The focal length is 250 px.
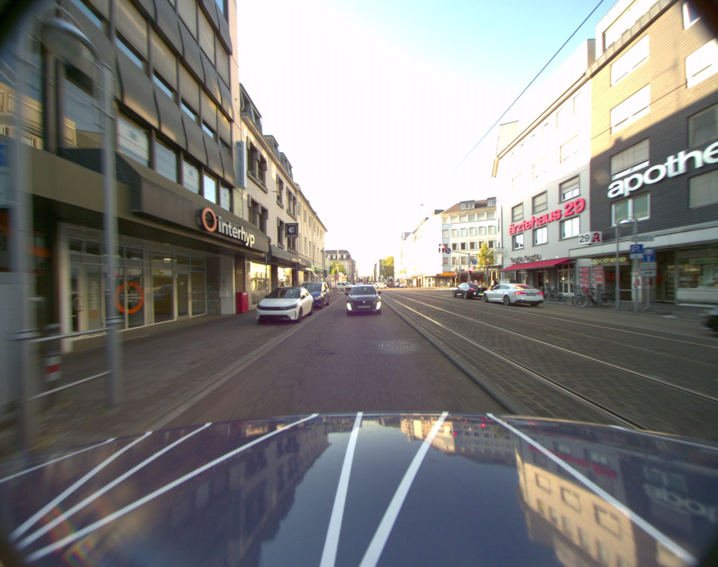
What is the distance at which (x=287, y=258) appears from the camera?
17.2 meters

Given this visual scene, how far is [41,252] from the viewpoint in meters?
5.35

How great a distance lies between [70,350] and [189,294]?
10351 mm

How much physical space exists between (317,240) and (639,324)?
3391 centimetres

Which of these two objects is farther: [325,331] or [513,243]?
[513,243]

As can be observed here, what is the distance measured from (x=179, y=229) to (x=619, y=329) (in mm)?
13695

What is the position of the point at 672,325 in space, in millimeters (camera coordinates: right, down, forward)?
(11155, 1406, 9006)

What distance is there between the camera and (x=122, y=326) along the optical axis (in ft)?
28.2

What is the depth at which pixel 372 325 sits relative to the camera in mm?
9792

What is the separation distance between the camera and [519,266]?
82.9 feet

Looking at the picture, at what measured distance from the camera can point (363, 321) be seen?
36.1 feet

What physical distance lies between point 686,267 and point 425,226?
177 ft

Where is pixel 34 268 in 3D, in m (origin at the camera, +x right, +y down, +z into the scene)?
(-6.95, -0.38, 5.38)

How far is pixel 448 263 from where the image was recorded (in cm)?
5607

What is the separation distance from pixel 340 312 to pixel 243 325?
5811 millimetres

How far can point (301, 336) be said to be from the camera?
8240mm

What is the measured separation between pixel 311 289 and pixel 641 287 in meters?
20.4

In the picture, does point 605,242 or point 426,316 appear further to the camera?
point 605,242

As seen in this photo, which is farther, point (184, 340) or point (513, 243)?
point (513, 243)

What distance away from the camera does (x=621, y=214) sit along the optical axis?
52.6 ft

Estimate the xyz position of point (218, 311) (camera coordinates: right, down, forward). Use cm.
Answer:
(-782, 136, 1388)

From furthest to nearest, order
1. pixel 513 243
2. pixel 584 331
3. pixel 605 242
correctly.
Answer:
1. pixel 513 243
2. pixel 605 242
3. pixel 584 331

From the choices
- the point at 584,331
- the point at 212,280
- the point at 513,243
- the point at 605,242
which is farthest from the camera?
the point at 513,243
